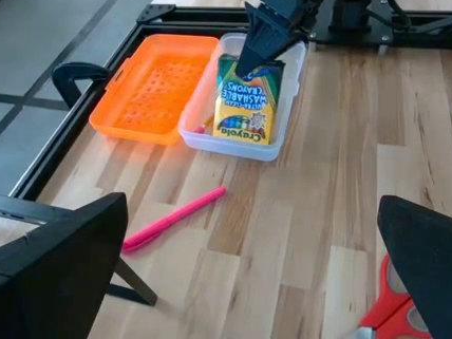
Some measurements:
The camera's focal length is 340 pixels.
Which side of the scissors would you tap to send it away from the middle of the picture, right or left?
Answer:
left
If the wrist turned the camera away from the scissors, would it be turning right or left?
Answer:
left
